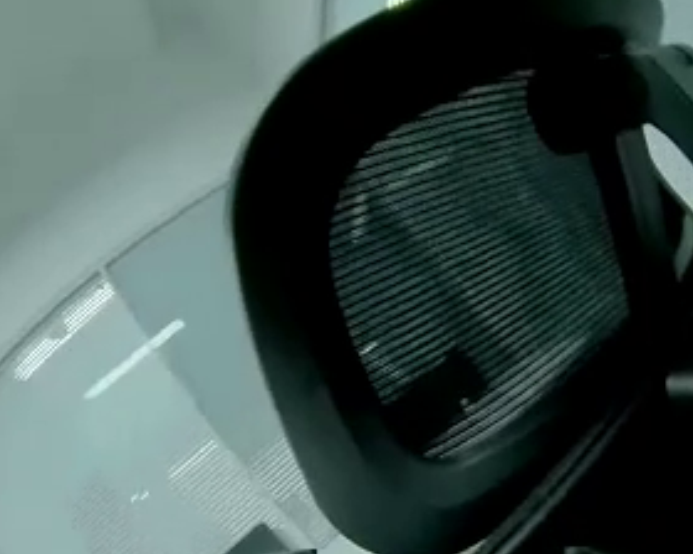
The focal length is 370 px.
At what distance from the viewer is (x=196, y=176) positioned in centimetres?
205.9

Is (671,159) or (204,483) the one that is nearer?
(671,159)

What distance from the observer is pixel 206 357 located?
5.449 ft

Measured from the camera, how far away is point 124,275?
1.814 m

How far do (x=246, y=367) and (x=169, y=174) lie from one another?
3.775 feet

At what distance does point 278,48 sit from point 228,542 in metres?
2.427

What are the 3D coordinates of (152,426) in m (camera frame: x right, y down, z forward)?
(-0.872, 0.600, 1.527)

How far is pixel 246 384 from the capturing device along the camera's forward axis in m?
1.614

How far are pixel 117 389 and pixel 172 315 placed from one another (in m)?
0.410

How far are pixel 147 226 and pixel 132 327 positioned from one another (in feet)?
1.717

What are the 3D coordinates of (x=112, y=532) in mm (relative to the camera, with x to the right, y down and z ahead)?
(-1090, 1014, 1331)

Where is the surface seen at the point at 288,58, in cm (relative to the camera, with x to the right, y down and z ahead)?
(-34.5, -117.4, 201.6)

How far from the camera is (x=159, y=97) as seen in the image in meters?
2.310

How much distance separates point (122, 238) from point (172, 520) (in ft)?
4.420

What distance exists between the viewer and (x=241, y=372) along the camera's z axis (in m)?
1.637

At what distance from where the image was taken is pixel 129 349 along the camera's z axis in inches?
65.58

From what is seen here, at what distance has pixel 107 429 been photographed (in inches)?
59.67

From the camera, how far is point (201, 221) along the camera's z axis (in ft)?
6.385

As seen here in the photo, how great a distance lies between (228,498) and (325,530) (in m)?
0.431
